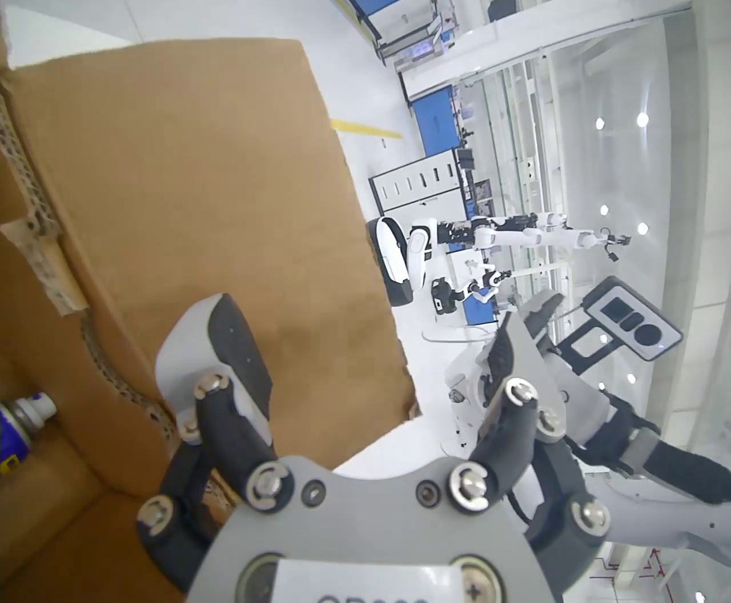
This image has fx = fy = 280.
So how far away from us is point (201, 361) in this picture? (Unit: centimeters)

Around 8.0 centimeters

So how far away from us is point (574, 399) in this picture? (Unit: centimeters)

Around 17.4 centimeters

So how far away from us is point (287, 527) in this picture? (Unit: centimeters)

Around 5.3 centimeters

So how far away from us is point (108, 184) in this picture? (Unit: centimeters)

Around 10.0 centimeters

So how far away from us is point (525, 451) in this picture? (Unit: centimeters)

Around 7.0 centimeters

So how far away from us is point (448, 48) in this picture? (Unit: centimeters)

Around 451.4 centimeters

